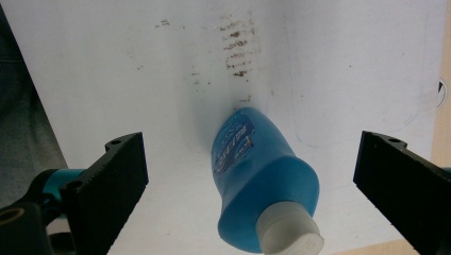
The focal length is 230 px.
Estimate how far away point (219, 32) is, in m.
0.27
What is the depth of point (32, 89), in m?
0.36
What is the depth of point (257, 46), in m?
0.28
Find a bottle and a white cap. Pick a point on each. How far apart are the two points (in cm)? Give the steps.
Bottle: pixel (267, 183), depth ≈ 14.2 cm
White cap: pixel (287, 227), depth ≈ 11.6 cm
Gap across the image ≈ 1.7 cm
Depth gap = 14.2 - 11.6 = 2.6 cm
Total distance = √(gap across the image² + depth gap²) = √(1.7² + 2.6²) = 3.1 cm
